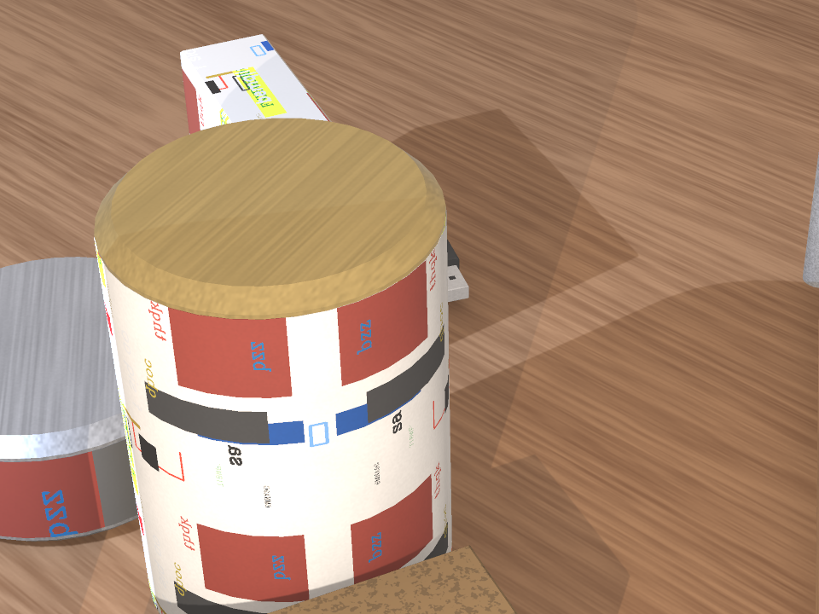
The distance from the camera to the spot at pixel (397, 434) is 36.7 centimetres.
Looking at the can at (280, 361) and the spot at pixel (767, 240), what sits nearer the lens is the can at (280, 361).
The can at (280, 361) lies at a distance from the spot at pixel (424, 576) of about 6.5 centimetres.
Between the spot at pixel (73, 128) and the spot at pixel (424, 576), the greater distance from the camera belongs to the spot at pixel (73, 128).
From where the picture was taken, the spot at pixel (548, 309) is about 51.5 centimetres away.
